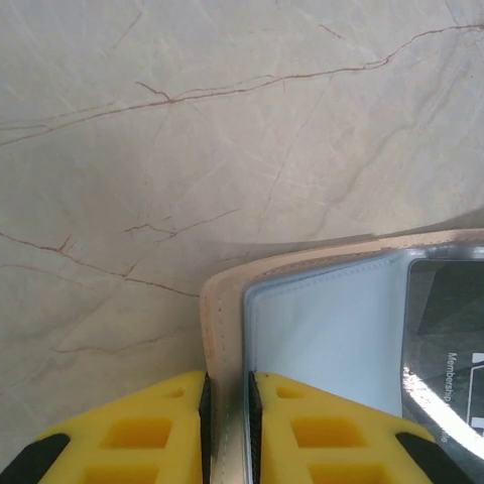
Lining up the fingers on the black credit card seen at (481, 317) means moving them 0.070 m right and 0.006 m up.
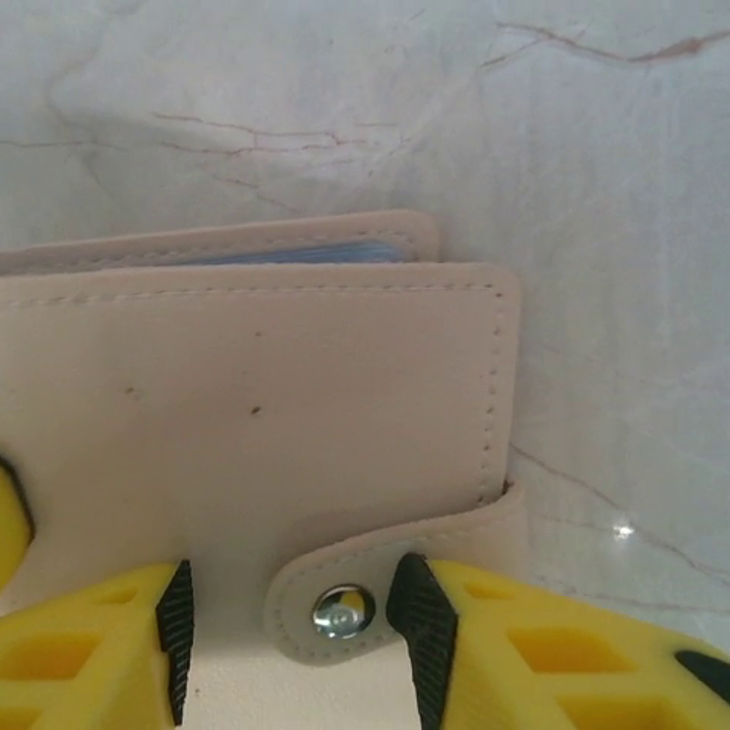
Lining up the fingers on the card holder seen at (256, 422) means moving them 0.006 m left and 0.029 m up.
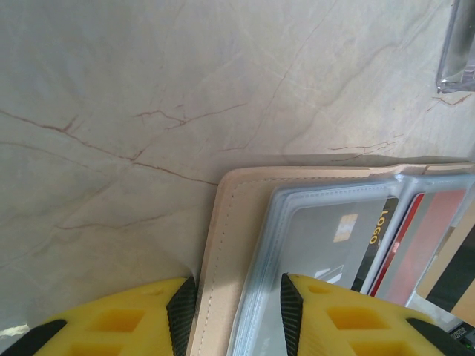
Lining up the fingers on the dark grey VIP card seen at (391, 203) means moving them 0.061 m right and 0.014 m up.
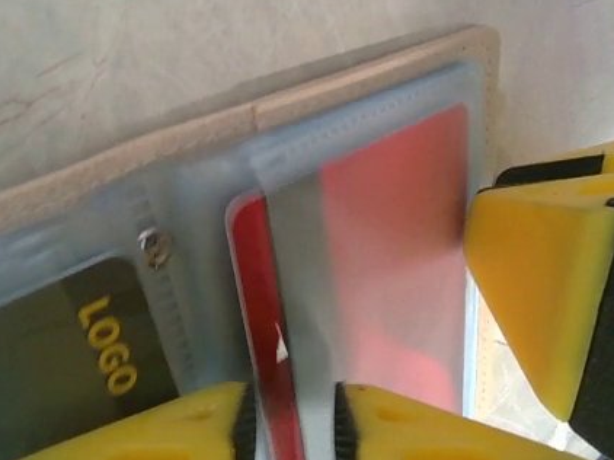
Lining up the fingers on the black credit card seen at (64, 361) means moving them 0.029 m left and 0.022 m up.
